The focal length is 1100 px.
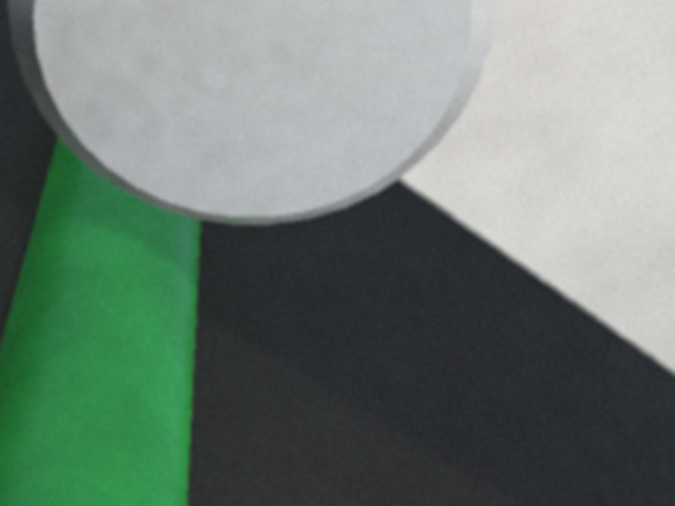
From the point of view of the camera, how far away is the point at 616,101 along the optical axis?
0.969 feet

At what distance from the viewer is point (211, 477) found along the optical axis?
0.54 m

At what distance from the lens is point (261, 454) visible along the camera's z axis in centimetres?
58.3

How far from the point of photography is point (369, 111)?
152mm
